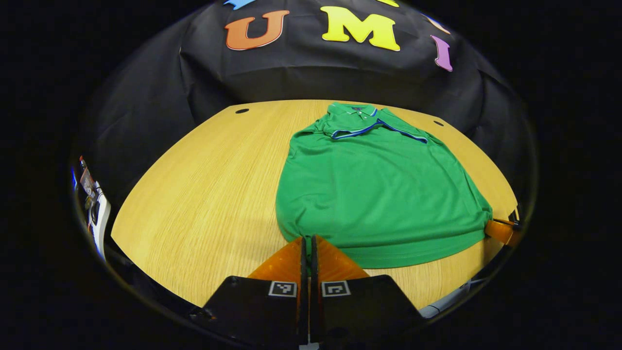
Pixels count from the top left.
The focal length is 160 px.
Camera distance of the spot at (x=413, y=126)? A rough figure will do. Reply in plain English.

Maybe 38 cm.

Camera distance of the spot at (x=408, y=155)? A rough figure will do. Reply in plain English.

Maybe 25 cm.

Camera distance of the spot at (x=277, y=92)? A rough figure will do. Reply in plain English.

Maybe 56 cm.

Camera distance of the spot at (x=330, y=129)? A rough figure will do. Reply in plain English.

Maybe 31 cm.

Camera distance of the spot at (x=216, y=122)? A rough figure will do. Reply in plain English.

Maybe 42 cm.

